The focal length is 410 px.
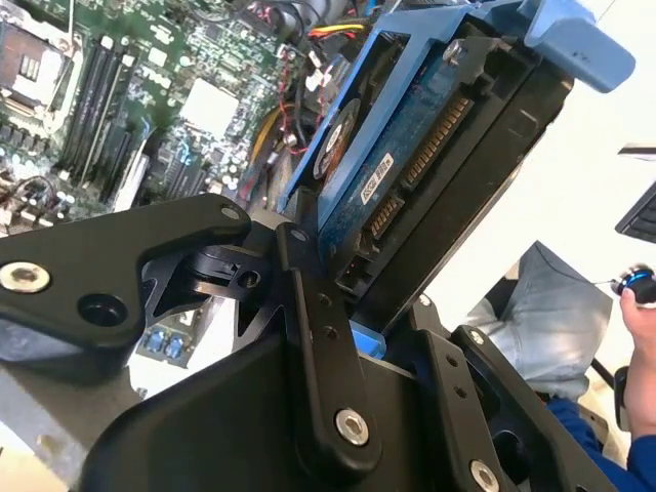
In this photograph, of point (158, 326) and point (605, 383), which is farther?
point (605, 383)

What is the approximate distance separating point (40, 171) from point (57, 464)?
1.528ft

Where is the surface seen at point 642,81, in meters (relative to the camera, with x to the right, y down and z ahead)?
(0.364, -0.187, 0.462)

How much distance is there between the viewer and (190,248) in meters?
0.094

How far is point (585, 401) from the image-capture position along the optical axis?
1063 mm

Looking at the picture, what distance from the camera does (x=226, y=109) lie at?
412 millimetres

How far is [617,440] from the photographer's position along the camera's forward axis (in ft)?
3.434

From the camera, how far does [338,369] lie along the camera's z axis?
0.076 metres

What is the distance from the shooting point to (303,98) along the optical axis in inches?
14.30

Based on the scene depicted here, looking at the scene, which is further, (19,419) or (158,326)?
(158,326)

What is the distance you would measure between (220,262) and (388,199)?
4.6cm

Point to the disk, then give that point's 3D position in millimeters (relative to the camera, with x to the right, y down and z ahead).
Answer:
[441,134], at (27, -26, 96)

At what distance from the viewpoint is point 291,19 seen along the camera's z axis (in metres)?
0.384

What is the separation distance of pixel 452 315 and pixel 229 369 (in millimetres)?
603

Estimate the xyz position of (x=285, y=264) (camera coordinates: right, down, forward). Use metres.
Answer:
(-0.010, 0.005, 0.101)

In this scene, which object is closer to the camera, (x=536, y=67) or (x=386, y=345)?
(x=536, y=67)

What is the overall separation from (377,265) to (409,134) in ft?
0.117

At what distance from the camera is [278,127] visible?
15.40 inches
